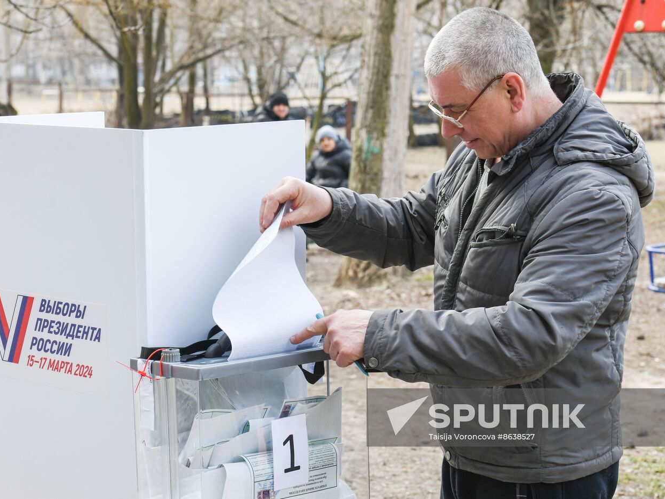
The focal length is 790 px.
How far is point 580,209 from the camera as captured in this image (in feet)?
5.24

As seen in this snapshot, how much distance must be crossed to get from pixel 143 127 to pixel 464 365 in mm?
12194

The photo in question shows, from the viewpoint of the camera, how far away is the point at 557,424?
1.70 metres

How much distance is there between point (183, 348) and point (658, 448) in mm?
3220

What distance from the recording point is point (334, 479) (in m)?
1.78

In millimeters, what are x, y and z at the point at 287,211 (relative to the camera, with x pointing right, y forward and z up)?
(-106, 1851, 88)

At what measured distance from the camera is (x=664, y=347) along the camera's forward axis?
574 cm

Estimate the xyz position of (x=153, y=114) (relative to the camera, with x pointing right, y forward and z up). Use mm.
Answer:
(-3330, 14672, 2521)

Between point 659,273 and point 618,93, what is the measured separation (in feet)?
58.0

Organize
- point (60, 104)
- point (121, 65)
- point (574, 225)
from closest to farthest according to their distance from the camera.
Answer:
point (574, 225) → point (121, 65) → point (60, 104)

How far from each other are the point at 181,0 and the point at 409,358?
13775mm

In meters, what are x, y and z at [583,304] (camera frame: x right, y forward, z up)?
(0.50, 1.56, -0.11)

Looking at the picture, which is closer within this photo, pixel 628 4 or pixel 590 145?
pixel 590 145

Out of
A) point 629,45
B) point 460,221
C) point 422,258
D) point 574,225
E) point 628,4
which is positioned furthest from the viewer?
point 629,45

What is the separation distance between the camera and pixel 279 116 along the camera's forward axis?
8678 mm

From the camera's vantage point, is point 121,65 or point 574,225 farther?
point 121,65

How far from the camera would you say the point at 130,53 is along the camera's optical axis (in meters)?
12.7

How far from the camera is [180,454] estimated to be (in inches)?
64.6

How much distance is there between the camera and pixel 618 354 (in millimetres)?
1805

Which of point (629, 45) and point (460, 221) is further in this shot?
point (629, 45)

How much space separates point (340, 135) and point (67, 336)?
731cm

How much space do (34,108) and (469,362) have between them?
2463 cm

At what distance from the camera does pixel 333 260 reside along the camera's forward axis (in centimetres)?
888
